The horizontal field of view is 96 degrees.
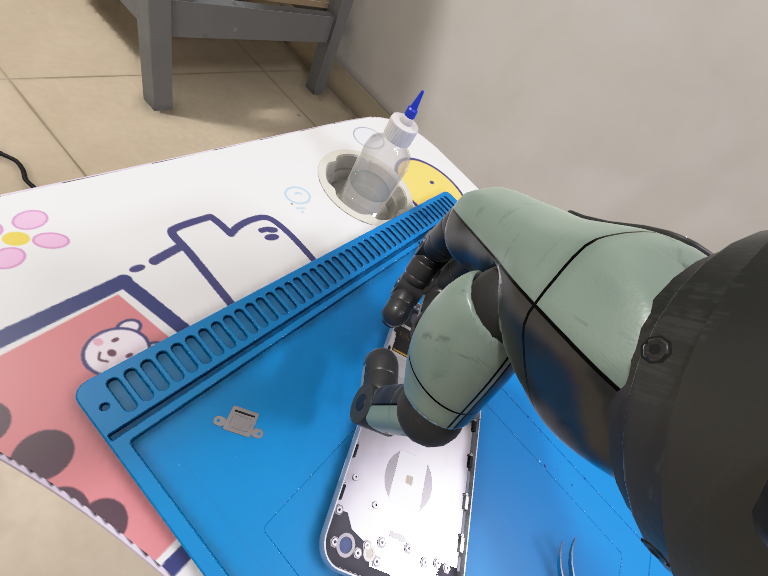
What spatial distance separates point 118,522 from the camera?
0.123 m

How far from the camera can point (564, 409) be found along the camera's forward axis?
0.063 metres

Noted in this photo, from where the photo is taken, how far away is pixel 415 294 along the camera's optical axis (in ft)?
0.598

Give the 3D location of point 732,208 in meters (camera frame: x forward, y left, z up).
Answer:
(0.729, -0.731, 0.167)

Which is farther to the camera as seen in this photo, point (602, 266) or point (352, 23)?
point (352, 23)

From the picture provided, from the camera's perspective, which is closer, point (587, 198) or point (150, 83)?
point (150, 83)

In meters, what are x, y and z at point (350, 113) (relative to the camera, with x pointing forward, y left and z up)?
(1.181, 0.114, 0.592)

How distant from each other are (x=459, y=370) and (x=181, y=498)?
4.71 inches

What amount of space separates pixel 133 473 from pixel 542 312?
15.0cm

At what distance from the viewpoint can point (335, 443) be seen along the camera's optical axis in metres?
0.167

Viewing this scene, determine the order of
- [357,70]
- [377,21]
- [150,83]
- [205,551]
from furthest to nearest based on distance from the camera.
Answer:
[357,70]
[377,21]
[150,83]
[205,551]

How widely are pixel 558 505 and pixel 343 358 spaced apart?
0.155 meters

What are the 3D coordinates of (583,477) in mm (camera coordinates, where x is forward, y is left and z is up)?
(224, -128, -122)

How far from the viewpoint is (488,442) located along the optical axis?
20.6 cm

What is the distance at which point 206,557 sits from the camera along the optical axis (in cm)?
12.4

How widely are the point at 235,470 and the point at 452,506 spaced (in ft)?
0.350

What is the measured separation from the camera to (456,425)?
103 millimetres

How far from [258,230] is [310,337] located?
77 millimetres

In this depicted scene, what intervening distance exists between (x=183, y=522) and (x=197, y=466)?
19mm

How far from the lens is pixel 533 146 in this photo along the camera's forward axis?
2.969ft

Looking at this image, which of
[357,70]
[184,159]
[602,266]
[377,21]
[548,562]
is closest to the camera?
[602,266]

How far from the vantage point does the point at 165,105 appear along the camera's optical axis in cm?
81.3

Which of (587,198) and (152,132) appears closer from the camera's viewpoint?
(152,132)
